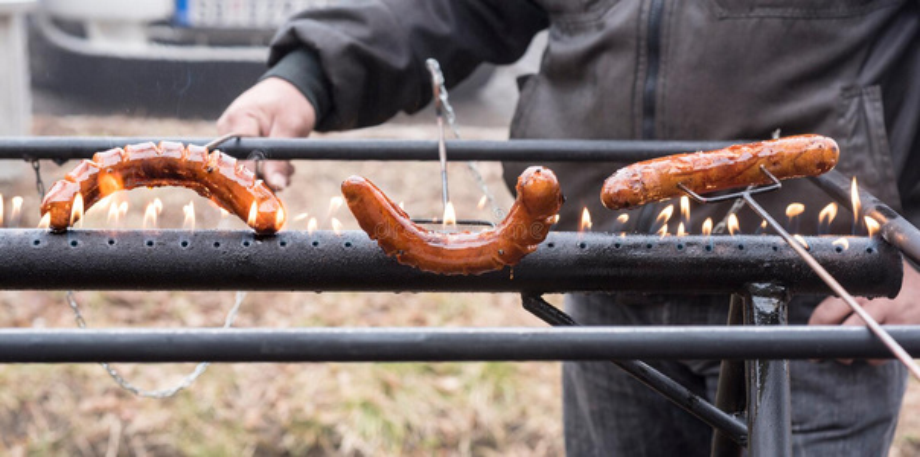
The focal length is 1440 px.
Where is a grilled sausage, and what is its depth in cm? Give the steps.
Location: (166, 172)
Edge pixels: (57, 182), (276, 197)
Size in the image = sqrt((276 - 57)^2 + (197 - 182)^2) = 220 px
Real size: about 14.2 cm
Depth = focal length * real size / size in the image = 1440 * 14.2 / 220 = 92.9 cm
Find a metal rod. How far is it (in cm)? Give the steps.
Location: (652, 378)
Edge pixels: (521, 296), (747, 439)
Size in the image = sqrt((747 - 521)^2 + (439 - 296)^2) = 267 px
Real size: about 18.0 cm
Depth = focal length * real size / size in the image = 1440 * 18.0 / 267 = 97.1 cm
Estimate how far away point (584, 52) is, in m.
1.196
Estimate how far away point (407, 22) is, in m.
1.246
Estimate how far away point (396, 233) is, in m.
0.893
